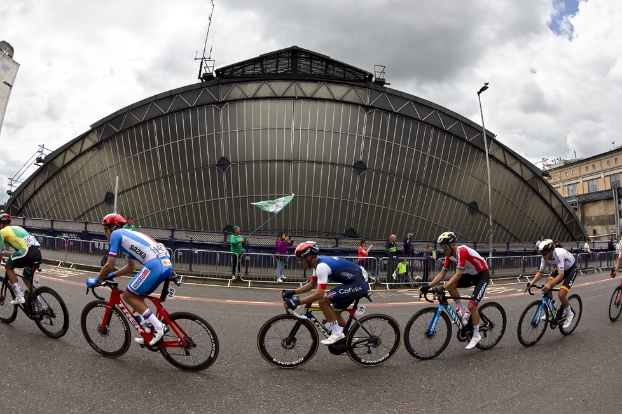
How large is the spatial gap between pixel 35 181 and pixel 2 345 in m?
30.9

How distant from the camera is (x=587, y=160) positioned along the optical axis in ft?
259

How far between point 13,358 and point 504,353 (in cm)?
702

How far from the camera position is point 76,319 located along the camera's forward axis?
659 centimetres

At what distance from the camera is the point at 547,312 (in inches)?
261

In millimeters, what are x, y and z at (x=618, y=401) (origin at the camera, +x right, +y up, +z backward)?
(3531, -2238, -4228)

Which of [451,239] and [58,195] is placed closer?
[451,239]

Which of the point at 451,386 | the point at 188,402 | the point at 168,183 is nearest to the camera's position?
the point at 188,402

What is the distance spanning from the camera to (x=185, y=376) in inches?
177

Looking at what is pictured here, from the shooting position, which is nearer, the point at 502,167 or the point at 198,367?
the point at 198,367

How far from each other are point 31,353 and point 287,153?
74.2 ft

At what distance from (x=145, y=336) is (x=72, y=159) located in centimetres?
2990

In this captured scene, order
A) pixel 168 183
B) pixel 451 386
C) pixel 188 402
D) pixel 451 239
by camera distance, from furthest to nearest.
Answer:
pixel 168 183
pixel 451 239
pixel 451 386
pixel 188 402

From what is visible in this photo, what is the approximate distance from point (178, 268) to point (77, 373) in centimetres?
918

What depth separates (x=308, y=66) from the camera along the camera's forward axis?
2960cm

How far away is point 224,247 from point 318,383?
1364 centimetres

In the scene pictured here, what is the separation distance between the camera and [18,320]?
6.33 m

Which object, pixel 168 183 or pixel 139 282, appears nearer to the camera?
pixel 139 282

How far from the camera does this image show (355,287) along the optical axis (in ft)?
16.4

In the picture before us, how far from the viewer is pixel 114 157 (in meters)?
27.8

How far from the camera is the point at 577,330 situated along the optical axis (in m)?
7.45

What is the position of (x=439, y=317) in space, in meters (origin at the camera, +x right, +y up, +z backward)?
(1.97, -1.69, -5.62)

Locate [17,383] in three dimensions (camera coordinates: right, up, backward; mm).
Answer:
(-3276, -1977, -4036)
